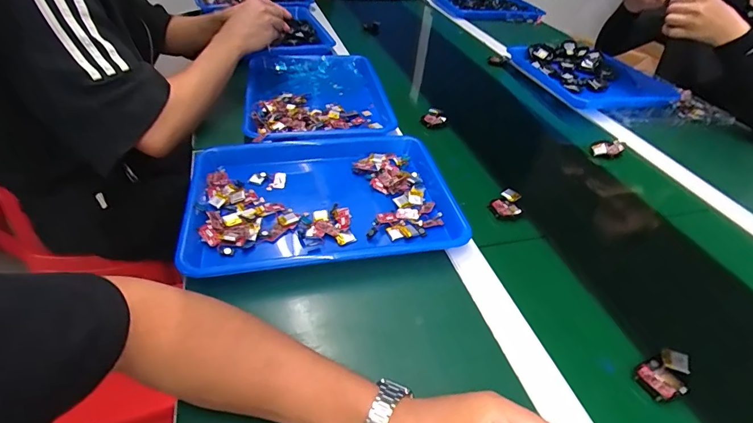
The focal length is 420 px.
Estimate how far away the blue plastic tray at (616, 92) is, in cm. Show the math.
Endpoints: (525, 72), (677, 90)
True span ≈ 35.5 cm
Span in pixels = √((677 − 525)² + (90 − 72)²) = 153 px
Depth = focal length × true span / span in pixels = 420 × 35.5 / 153 = 97.5 cm
